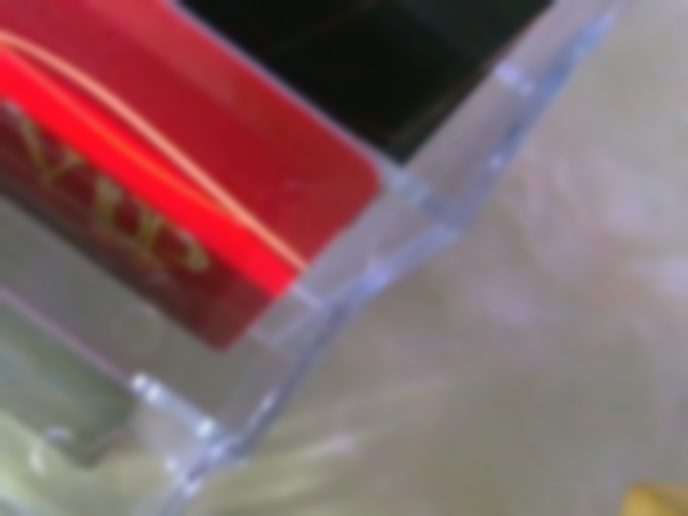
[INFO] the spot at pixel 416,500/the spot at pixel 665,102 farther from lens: the spot at pixel 665,102
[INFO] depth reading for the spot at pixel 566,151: 147 mm
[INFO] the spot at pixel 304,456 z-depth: 120 mm
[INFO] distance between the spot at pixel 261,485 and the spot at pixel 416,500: 30 mm
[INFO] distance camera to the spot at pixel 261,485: 117 mm
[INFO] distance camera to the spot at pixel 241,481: 116 mm
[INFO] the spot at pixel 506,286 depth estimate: 137 mm
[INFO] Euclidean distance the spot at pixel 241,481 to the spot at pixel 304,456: 13 mm
